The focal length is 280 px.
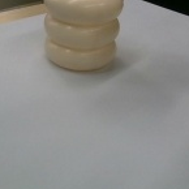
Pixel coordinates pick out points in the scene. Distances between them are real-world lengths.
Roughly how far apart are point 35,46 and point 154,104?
0.208m

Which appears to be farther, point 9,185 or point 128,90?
point 128,90

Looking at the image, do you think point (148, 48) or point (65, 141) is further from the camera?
point (148, 48)

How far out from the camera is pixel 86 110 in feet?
1.040

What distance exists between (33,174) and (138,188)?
3.52 inches

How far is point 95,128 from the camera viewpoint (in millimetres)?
293

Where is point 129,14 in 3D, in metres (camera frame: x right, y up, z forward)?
(0.073, 0.166, 0.592)

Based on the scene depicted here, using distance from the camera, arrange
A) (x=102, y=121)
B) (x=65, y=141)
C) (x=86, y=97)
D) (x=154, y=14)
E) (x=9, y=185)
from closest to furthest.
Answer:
(x=9, y=185) → (x=65, y=141) → (x=102, y=121) → (x=86, y=97) → (x=154, y=14)

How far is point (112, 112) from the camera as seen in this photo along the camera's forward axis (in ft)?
1.040

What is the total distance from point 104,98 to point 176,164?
116mm

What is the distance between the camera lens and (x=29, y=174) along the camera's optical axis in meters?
0.238

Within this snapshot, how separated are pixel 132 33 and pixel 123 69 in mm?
136

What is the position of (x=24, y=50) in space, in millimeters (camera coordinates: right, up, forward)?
(-106, 66, 420)

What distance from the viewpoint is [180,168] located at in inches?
10.20

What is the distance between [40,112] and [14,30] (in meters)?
0.228

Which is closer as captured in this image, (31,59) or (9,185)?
(9,185)

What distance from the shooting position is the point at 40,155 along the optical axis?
0.256 m

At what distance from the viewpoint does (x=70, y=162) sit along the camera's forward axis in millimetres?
253

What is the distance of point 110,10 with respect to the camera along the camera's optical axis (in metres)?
0.345

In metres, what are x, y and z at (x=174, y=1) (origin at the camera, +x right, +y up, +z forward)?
(0.305, 0.357, 1.094)

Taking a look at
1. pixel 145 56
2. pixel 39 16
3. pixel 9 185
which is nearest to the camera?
pixel 9 185

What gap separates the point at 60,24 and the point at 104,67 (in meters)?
0.089

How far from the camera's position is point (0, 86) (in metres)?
0.338
